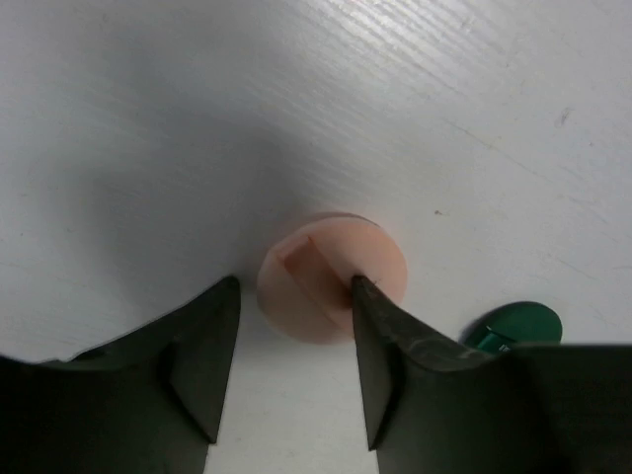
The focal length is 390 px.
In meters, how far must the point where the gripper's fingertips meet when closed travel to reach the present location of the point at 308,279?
0.009

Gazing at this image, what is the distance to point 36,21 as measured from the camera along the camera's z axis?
0.100 m

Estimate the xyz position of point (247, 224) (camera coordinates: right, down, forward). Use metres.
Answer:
(-0.022, -0.006, 0.139)

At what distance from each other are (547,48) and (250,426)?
8.10 inches

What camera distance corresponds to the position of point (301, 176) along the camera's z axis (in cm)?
13.2

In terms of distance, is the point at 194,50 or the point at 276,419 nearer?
the point at 194,50

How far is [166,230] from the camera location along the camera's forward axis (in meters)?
0.136

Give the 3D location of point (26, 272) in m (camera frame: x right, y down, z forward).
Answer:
(-0.102, 0.011, 0.138)

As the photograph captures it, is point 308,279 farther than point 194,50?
Yes

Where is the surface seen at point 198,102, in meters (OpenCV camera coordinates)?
(-0.033, -0.041, 0.115)

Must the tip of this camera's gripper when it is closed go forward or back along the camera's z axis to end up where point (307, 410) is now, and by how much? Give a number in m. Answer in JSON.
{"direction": "forward", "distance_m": 0.051}

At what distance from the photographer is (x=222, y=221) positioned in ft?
0.450

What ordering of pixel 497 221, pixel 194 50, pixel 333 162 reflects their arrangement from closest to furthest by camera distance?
pixel 194 50, pixel 333 162, pixel 497 221

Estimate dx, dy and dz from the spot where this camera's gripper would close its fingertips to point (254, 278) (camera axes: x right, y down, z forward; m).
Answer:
(-0.016, -0.002, 0.003)

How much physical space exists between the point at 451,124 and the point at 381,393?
9.0cm

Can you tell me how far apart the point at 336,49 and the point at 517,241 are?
0.107 meters

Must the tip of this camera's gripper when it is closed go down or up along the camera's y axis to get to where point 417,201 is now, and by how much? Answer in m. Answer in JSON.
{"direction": "up", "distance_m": 0.031}

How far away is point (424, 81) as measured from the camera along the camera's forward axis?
0.120 m

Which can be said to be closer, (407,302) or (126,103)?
(126,103)

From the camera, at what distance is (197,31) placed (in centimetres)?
10.5

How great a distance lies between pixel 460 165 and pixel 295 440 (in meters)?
0.169

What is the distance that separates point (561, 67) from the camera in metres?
0.123

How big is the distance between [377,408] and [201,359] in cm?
4.4

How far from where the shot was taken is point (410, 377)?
0.207 ft

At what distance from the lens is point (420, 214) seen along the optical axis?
0.146m

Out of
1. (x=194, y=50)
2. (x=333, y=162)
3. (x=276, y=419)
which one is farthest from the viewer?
(x=276, y=419)

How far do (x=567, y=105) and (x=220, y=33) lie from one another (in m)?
0.115
